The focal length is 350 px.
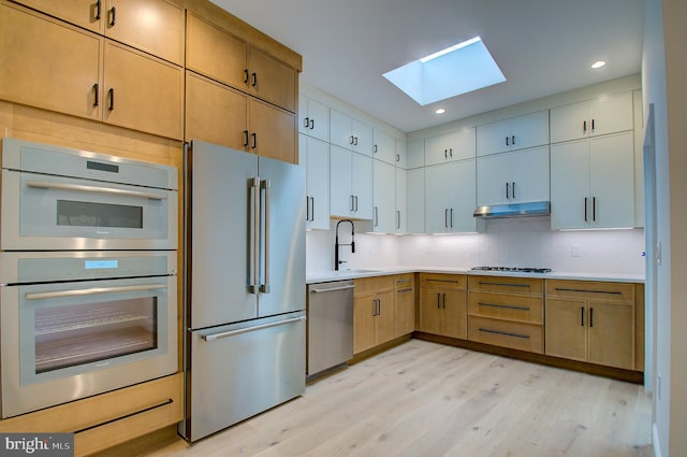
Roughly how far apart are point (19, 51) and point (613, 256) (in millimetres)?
4948

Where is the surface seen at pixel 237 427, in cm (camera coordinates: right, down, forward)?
(-70, 132, 234)

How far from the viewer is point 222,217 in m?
2.32

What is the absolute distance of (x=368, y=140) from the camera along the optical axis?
442 cm

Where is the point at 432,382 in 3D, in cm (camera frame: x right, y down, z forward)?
(78, 135, 311)

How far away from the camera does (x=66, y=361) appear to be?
1.77 meters

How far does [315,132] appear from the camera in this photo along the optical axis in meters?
3.67

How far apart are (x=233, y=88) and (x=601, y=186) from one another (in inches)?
141

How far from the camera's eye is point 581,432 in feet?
7.48

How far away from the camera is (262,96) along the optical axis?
107 inches

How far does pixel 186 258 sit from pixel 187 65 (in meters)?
1.23

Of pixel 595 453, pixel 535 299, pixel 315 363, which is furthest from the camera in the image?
pixel 535 299

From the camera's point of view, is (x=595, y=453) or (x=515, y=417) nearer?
(x=595, y=453)

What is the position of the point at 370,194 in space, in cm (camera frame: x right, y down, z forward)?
(34, -43, 441)

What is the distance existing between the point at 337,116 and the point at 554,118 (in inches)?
93.2

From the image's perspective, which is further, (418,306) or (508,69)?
(418,306)

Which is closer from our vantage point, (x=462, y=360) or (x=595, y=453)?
(x=595, y=453)

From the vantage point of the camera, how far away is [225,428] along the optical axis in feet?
7.57

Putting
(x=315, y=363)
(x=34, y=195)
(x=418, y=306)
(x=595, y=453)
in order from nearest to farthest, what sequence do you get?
(x=34, y=195), (x=595, y=453), (x=315, y=363), (x=418, y=306)

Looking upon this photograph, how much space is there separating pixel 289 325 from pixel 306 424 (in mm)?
682

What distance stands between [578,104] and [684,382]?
124 inches

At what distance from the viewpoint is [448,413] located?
8.34 feet

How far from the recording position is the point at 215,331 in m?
2.25
